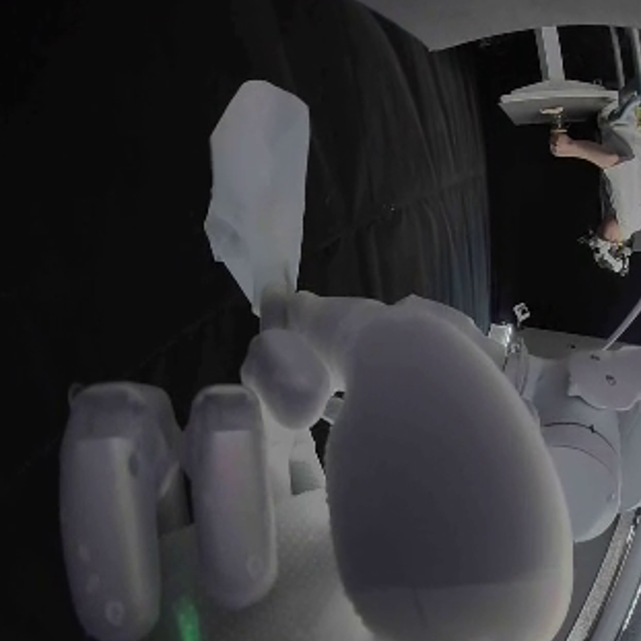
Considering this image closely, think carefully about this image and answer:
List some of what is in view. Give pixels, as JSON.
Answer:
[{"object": "mask", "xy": [256, 182]}]

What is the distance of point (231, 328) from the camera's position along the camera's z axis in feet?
1.802

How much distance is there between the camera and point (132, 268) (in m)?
0.399

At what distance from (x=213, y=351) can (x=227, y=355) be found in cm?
3.3

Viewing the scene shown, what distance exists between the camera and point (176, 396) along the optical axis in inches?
18.37

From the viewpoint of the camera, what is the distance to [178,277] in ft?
1.510

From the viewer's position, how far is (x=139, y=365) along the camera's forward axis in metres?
0.416

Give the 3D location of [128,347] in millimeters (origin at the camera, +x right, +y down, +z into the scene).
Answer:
(-320, 27, 401)

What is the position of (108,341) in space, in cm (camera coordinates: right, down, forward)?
(-34.2, 1.6, 37.5)

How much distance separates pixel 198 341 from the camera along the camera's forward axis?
1.637ft

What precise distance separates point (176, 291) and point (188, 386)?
0.468 feet

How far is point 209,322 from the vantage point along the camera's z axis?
51.2 centimetres

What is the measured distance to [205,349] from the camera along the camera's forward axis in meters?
0.508
